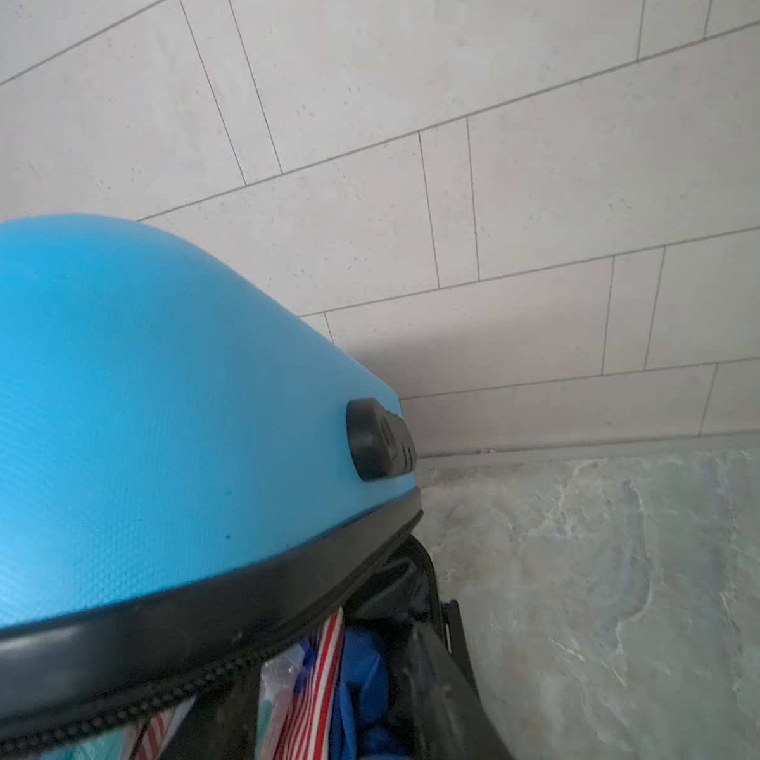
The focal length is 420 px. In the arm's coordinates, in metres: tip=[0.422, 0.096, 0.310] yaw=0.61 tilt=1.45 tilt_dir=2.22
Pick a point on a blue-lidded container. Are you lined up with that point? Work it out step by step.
Blue-lidded container: at (78, 481)
Going straight down, the gripper lands: below the image
Error right in the image ≈ -0.024 m
Error up in the image ≈ 0.004 m
Image right, in the arm's axes = (cos(yaw), sin(yaw)) = (cos(0.61), sin(0.61)) = (0.820, 0.573)
Image up, in the arm's axes = (-sin(yaw), cos(yaw)) = (-0.573, 0.820)
Move = error right × image right + error up × image up = -0.024 × (0.820, 0.573) + 0.004 × (-0.573, 0.820) = (-0.022, -0.010) m
New position = tip + move = (0.422, 0.096) + (-0.022, -0.010) = (0.400, 0.086) m
Distance to move = √((-0.022)² + (-0.010)²) = 0.024 m
Lined up (within 0.02 m)? 0.024 ≥ 0.02, so no
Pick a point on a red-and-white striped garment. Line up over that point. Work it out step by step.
Red-and-white striped garment: at (306, 726)
Going straight down, the gripper lands: below the image
Error right in the image ≈ -0.079 m
Error up in the image ≈ 0.076 m
Image right, in the arm's axes = (cos(yaw), sin(yaw)) = (cos(0.61), sin(0.61)) = (0.820, 0.573)
Image up, in the arm's axes = (-sin(yaw), cos(yaw)) = (-0.573, 0.820)
Move = error right × image right + error up × image up = -0.079 × (0.820, 0.573) + 0.076 × (-0.573, 0.820) = (-0.108, 0.017) m
New position = tip + move = (0.422, 0.096) + (-0.108, 0.017) = (0.314, 0.113) m
Distance to move = √((-0.108)² + 0.017²) = 0.109 m
Lined up before the move (within 0.02 m)? 0.109 ≥ 0.02, so no
